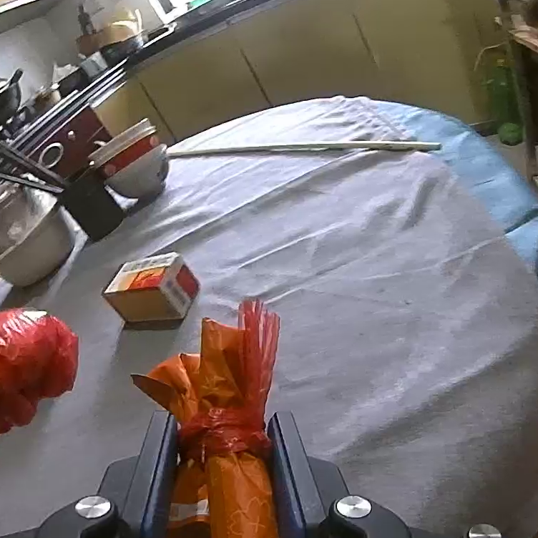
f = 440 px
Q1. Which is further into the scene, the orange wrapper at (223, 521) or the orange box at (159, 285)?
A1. the orange box

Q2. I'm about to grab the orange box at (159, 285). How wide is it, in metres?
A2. 0.064 m

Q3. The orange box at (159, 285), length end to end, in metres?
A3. 0.095 m

